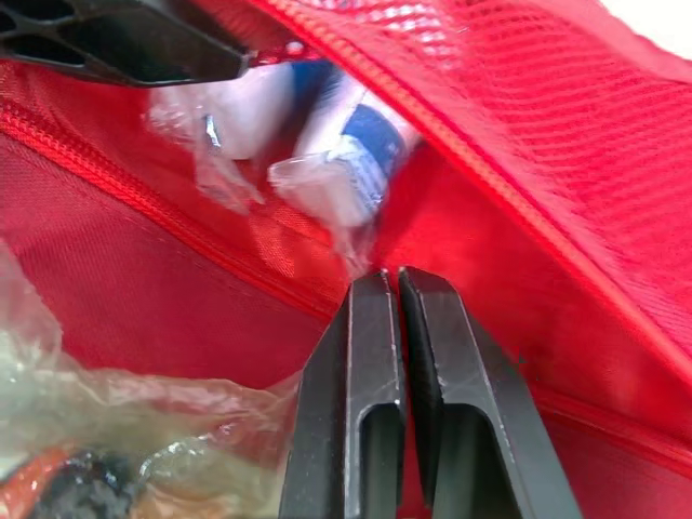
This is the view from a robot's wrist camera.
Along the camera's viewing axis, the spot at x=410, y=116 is 2.5 in out.
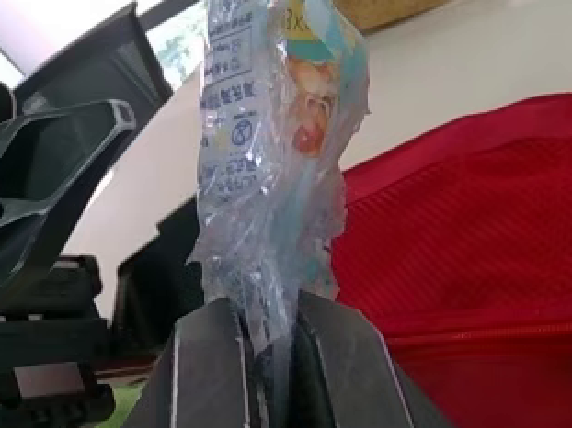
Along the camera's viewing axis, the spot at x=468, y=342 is 10.3 in out.
